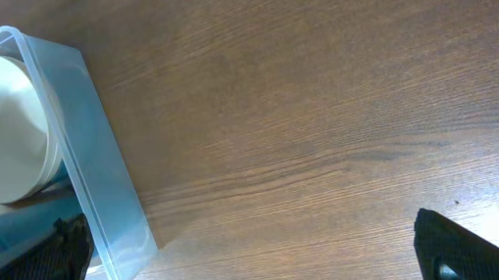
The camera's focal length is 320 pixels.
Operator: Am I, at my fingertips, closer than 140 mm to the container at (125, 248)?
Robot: no
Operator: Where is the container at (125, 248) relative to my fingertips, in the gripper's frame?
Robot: left by 134 mm, down by 213 mm, forward by 188 mm
